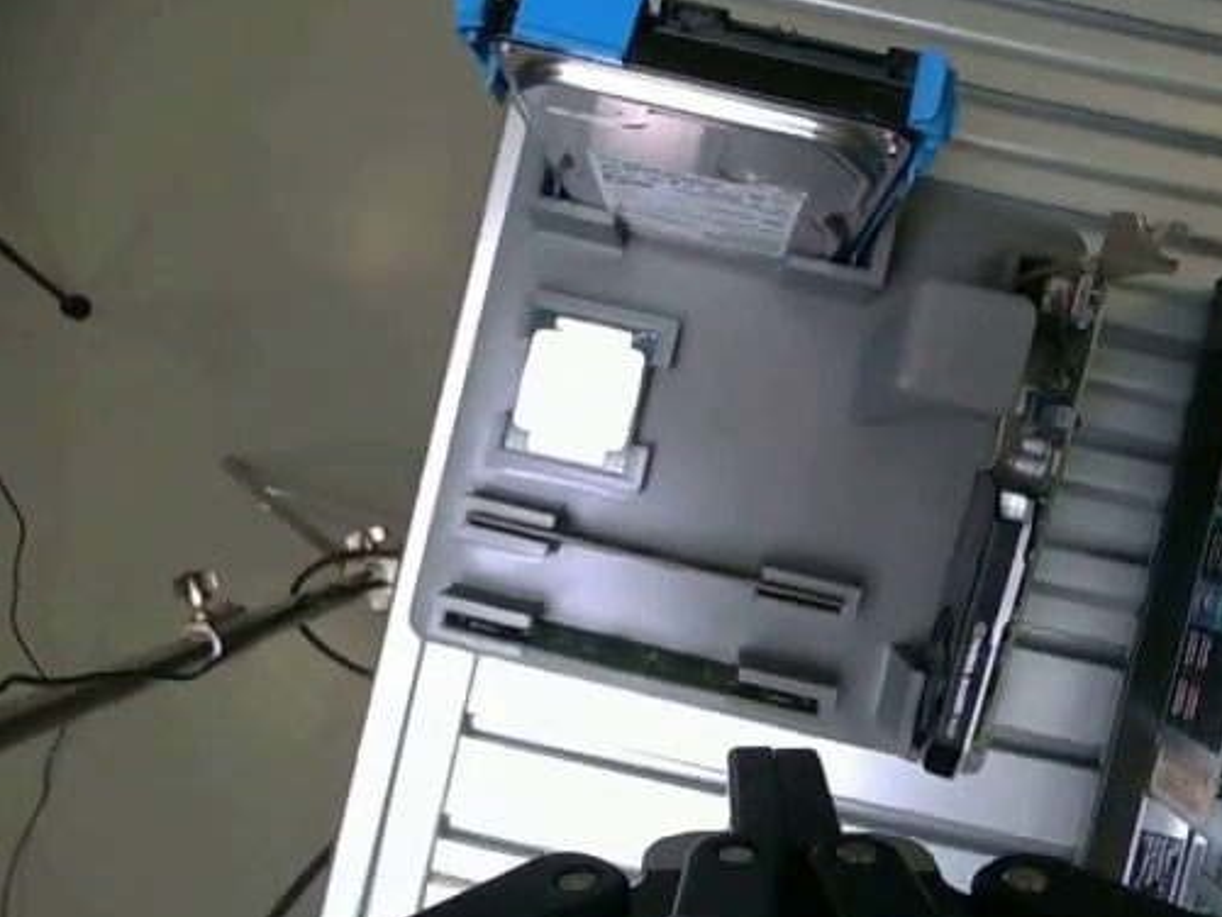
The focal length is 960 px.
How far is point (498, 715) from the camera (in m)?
0.37
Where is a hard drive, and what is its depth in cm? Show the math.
Pixel: (730, 137)
Edge pixels: (487, 67), (915, 177)
Apparent span = sqrt((915 - 487)^2 + (177 - 67)^2) = 442 px
Physical span: about 10.9 cm
Distance = focal length * physical span / apparent span = 960 * 10.9 / 442 = 23.7 cm
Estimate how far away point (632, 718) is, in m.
0.36
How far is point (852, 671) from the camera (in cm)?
35.6
